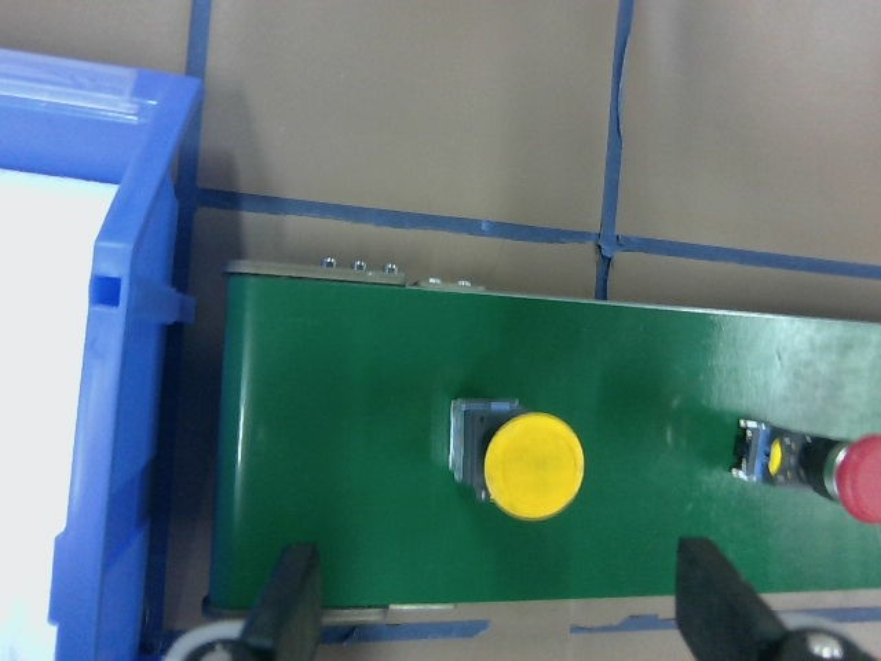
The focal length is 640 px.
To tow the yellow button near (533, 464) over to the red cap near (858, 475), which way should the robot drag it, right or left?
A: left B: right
B
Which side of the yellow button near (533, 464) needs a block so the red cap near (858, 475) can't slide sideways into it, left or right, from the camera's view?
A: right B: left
A
